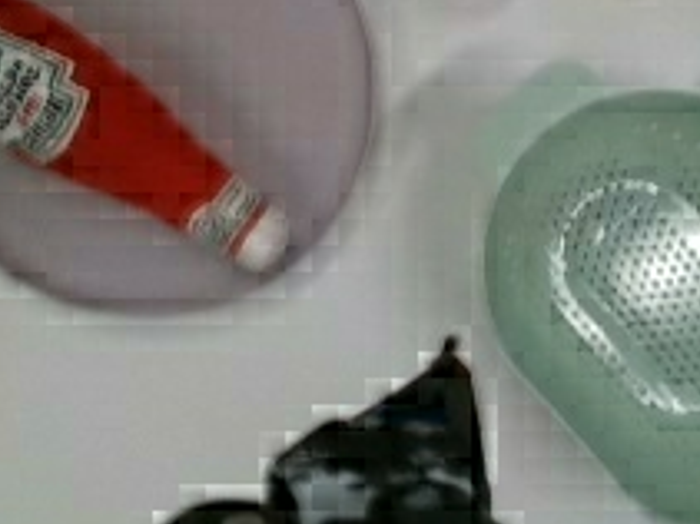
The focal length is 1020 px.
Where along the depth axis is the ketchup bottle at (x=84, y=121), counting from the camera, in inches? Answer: 20.2 inches.
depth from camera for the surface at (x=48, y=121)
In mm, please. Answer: 510 millimeters.
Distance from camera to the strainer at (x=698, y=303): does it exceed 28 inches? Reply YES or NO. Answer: NO.
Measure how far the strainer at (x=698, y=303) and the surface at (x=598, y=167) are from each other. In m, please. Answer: 0.089 meters.
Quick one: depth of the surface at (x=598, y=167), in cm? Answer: 52.5 centimeters.
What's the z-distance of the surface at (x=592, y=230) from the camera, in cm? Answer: 53.3 centimeters.
